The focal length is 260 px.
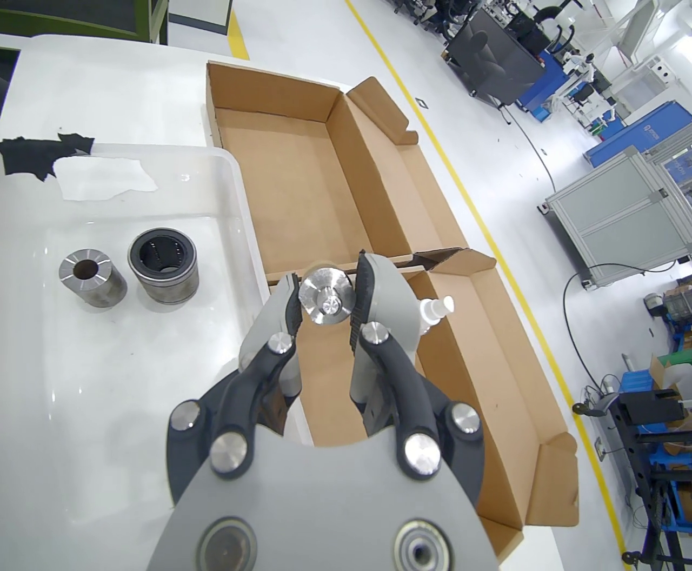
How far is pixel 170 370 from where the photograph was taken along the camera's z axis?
247 millimetres

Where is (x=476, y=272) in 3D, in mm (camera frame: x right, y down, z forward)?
(265, -3, 493)

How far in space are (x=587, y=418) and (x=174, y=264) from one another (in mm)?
2348

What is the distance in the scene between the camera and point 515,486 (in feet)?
0.915

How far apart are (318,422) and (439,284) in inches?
9.20

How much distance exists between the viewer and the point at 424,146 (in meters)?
1.869

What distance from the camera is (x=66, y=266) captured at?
20.1 centimetres

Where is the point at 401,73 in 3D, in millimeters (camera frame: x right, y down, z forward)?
(570, -1826, 2276)

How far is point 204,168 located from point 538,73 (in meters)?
4.361

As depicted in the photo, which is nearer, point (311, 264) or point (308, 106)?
point (311, 264)

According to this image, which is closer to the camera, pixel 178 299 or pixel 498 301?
pixel 178 299

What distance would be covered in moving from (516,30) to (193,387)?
4155 mm

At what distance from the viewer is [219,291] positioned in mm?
294

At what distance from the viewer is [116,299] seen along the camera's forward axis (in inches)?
9.53

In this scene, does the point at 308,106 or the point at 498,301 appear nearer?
the point at 308,106

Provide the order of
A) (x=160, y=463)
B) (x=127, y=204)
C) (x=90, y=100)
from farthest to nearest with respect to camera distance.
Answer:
(x=90, y=100), (x=127, y=204), (x=160, y=463)

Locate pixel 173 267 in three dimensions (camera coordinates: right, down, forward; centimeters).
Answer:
(-18.2, -0.7, 27.8)

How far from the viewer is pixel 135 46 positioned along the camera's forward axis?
37.5cm

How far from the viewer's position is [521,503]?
0.274 m

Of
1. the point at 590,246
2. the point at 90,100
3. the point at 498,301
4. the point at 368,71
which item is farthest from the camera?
the point at 590,246

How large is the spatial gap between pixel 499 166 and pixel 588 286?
1.371 metres

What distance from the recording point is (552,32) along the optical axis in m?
2.539

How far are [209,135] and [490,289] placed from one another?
549mm
